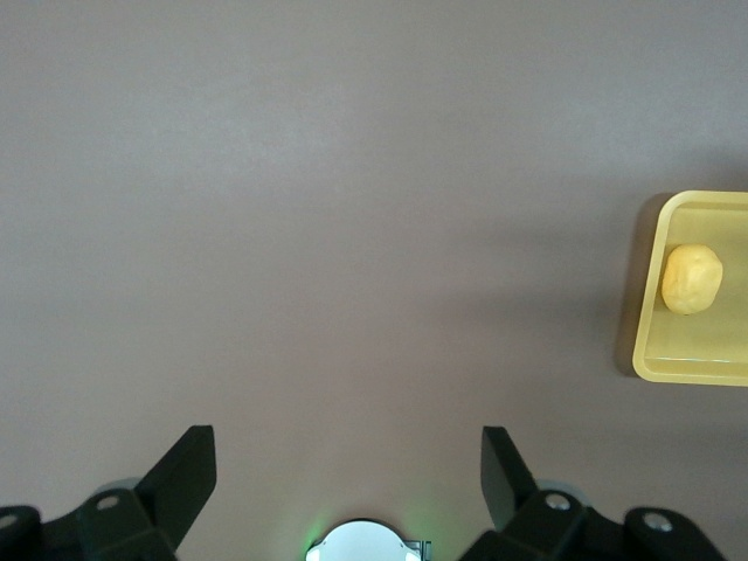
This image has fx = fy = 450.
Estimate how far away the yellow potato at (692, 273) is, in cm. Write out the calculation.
Real span ≈ 9.0 cm
Edges: (683, 313), (700, 244)
Span in pixels = √((700 − 683)² + (313 − 244)²) = 71 px
Distance = focal length × real span ÷ span in pixels = 450 × 9.0 ÷ 71 = 57.0 cm
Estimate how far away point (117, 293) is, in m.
0.652
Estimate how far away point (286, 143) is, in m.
0.592
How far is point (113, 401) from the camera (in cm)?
69.1
